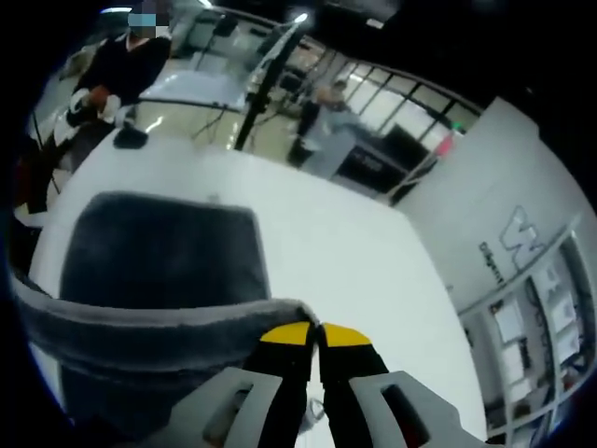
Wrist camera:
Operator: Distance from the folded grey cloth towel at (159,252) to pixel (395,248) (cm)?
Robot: 62.4cm
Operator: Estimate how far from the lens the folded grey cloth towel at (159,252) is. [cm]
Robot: 21.1cm
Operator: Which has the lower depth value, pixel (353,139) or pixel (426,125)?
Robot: pixel (353,139)
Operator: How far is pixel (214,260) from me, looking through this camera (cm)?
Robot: 25.7cm
